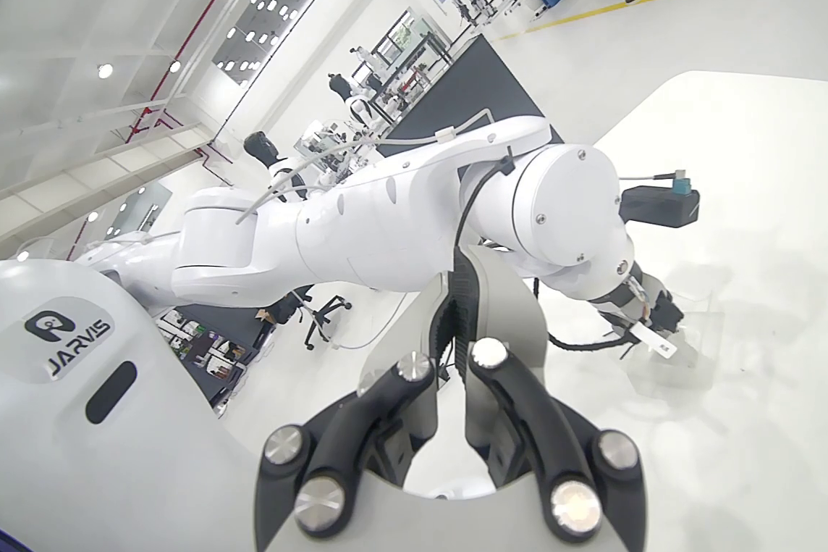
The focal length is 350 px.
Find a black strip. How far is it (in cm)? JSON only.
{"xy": [122, 377], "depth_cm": 30.8}
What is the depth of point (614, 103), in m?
2.191
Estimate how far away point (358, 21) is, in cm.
541.0
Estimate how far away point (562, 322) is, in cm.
52.1
